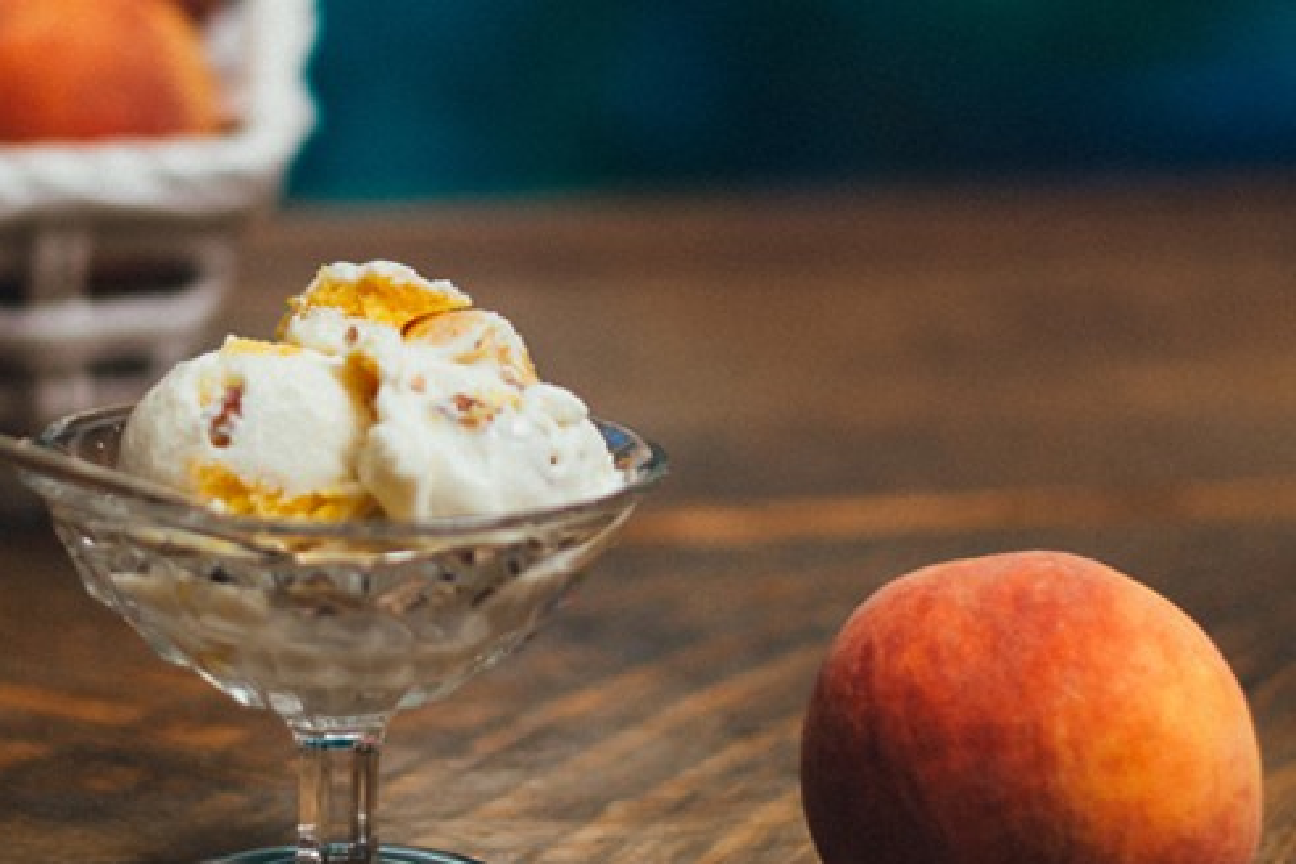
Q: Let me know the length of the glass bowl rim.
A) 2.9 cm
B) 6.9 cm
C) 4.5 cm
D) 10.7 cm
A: D
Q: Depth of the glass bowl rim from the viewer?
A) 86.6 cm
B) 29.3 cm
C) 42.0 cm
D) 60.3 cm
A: D
